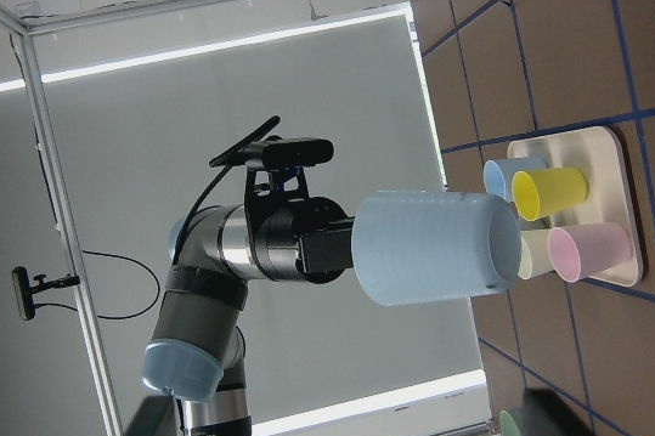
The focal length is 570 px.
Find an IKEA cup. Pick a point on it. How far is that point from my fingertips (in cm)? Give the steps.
Where the fingertips would meet: at (345, 405), depth: about 16.0 cm
IKEA cup: at (542, 192), depth: about 80.8 cm
Forward = object depth - fingertip depth = 80.8 - 16.0 = 64.8 cm
Right of the fingertips: about 32.9 cm
Down from the fingertips: about -7.1 cm
Distance = sqrt(forward^2 + right^2 + down^2) = sqrt(64.8^2 + 32.9^2 + (-7.1)^2) = 73.0 cm
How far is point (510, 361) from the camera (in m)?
1.247
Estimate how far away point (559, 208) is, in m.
0.826
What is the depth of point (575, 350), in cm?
95.8
